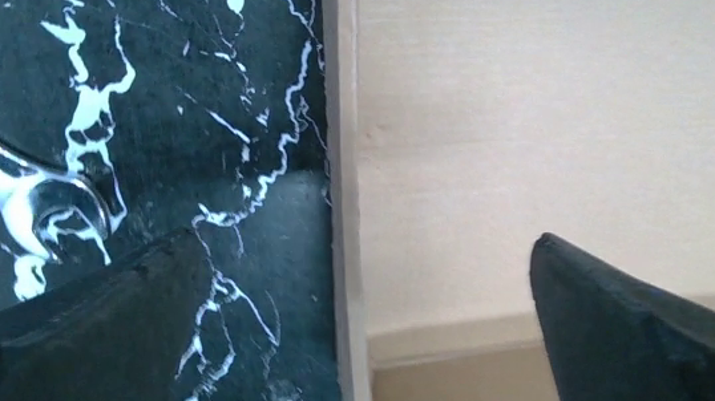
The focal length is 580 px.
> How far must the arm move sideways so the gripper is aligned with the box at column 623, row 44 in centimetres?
right by 10.1 cm
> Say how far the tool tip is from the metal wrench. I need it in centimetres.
13.1 cm
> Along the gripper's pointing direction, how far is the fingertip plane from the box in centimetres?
10.2 cm
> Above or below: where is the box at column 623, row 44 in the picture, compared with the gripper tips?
above
